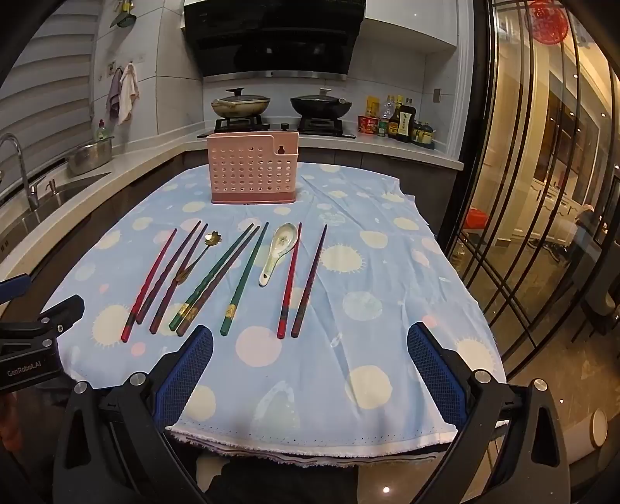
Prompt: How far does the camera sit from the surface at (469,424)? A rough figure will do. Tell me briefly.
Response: Depth: 4 centimetres.

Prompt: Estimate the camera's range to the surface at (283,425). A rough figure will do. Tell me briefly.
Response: Close to 16 centimetres.

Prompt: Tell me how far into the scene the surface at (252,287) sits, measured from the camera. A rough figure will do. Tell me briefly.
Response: Maybe 29 centimetres.

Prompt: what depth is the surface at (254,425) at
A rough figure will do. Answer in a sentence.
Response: The camera is 16 centimetres from the surface at (254,425).

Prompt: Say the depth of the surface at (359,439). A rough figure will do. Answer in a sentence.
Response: Its depth is about 16 centimetres.

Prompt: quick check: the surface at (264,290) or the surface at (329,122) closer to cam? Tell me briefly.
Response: The surface at (264,290), it seems.

